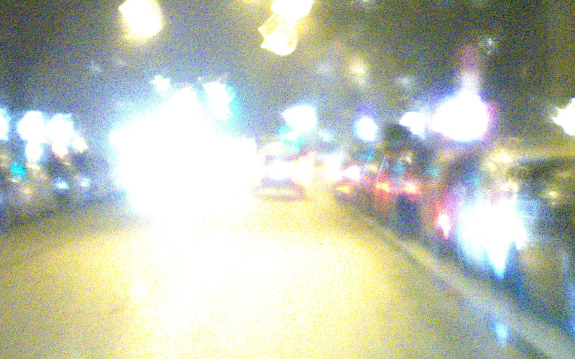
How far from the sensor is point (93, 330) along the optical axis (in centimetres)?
1354

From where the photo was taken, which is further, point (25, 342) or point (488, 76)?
point (488, 76)

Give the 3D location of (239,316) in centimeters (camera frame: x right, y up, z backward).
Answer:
(-43, -122, -1477)

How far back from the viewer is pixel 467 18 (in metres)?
38.9

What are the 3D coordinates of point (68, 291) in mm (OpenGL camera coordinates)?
(-2253, -1148, -16964)

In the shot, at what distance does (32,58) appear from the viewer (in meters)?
65.8

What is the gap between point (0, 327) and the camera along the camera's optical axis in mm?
14131

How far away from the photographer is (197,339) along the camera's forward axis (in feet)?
41.7

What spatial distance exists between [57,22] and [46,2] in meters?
1.10

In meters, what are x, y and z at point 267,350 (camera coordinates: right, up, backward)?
(-0.15, -1.28, -12.38)

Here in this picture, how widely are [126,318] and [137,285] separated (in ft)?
9.94

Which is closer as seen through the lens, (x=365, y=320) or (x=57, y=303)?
(x=365, y=320)

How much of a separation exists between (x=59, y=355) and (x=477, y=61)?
28.1 m

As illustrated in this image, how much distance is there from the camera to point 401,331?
13644mm

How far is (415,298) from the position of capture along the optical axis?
1650cm

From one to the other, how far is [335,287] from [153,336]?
4.89 metres

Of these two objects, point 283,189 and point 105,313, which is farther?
point 283,189

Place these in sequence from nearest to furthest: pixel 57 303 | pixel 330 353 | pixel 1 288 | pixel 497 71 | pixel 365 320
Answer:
pixel 330 353 → pixel 365 320 → pixel 57 303 → pixel 1 288 → pixel 497 71

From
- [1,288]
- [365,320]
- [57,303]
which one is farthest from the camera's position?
[1,288]

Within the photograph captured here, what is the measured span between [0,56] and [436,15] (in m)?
19.6

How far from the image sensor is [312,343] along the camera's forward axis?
12.7m

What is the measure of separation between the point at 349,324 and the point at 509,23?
2546 centimetres

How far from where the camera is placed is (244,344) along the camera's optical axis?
41.4 ft
